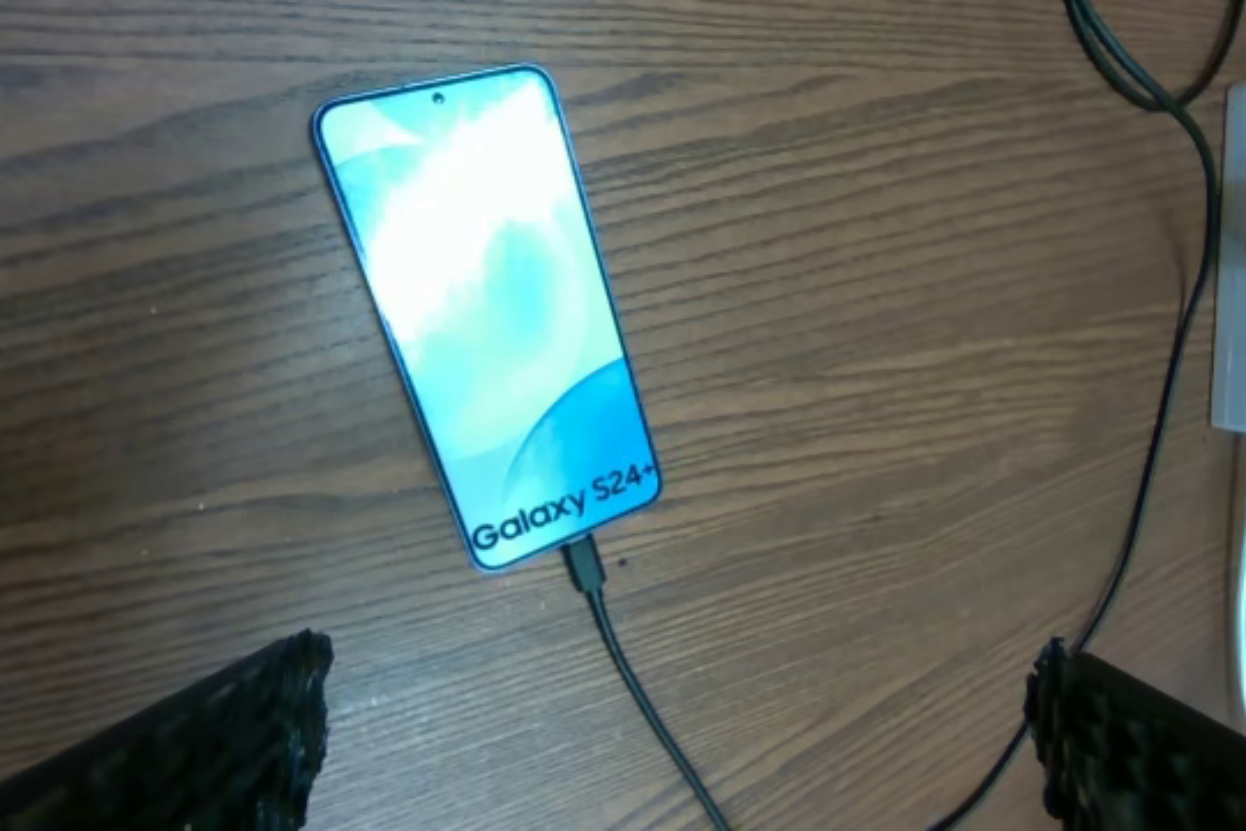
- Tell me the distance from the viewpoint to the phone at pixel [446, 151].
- Roughly 23.0 cm.
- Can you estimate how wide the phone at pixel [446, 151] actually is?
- My estimate is 7.4 cm.
